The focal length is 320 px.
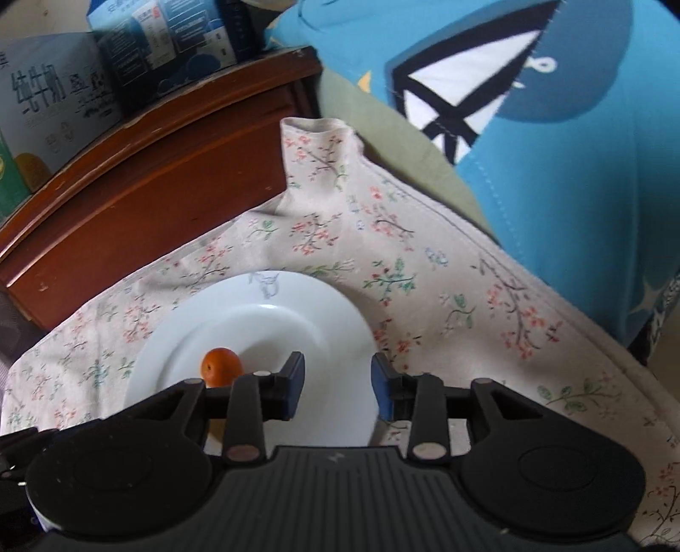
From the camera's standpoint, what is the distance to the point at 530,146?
86 mm

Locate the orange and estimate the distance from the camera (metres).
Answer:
(221, 367), 0.169 metres

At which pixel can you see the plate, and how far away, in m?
[297,297], 0.242 m

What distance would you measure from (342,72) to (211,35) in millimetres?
291

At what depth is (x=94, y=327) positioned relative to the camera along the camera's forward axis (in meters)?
0.29

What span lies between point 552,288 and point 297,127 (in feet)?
0.75

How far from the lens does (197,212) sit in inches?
12.25

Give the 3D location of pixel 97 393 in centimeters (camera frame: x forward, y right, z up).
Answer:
(23.2, -23.4, -10.6)

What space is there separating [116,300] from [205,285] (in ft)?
0.43

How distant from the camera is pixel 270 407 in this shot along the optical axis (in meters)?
0.10

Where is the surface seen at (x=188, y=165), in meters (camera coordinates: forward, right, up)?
(0.272, -0.145, 0.119)

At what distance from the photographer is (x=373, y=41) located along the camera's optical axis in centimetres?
13.9

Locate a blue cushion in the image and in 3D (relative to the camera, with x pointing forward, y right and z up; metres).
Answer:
(552, 148), at (0.078, 0.071, 0.045)

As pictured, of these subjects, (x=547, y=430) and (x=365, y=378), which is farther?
(x=365, y=378)

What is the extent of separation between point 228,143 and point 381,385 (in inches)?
10.65

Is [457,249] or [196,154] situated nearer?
[457,249]

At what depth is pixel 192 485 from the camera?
0.143 feet

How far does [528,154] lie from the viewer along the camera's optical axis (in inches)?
3.49

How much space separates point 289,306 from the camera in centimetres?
24.0

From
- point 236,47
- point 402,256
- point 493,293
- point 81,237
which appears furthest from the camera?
point 236,47
